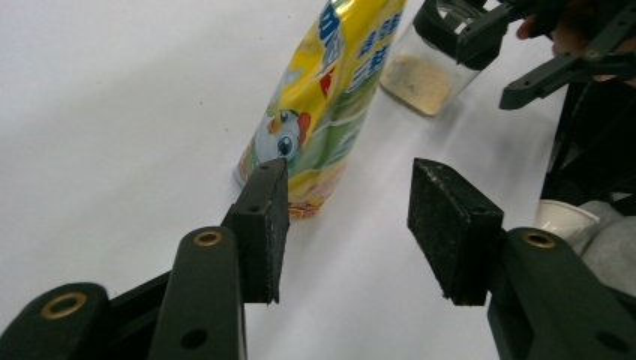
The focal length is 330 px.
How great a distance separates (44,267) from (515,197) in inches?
14.32

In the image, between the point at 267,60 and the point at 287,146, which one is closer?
the point at 287,146

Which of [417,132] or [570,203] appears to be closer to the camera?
[417,132]

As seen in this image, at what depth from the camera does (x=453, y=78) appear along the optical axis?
27.4cm

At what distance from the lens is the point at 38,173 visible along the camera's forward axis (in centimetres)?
18.5

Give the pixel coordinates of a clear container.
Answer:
[431,71]

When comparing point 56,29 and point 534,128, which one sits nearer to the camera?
point 56,29

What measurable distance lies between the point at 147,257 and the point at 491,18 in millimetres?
257

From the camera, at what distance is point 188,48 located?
0.862 feet

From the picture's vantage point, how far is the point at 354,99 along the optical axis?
0.143m

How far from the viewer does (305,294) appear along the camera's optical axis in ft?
0.669

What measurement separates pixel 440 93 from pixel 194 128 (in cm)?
21.1

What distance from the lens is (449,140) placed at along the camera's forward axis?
1.048 ft

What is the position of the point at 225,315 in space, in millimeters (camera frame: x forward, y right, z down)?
(52, -15, 22)

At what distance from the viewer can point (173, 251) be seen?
0.624 ft

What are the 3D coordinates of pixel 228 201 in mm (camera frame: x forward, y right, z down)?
(216, -59, 14)

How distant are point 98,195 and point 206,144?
0.238 ft

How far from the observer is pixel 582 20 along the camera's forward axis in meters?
0.227
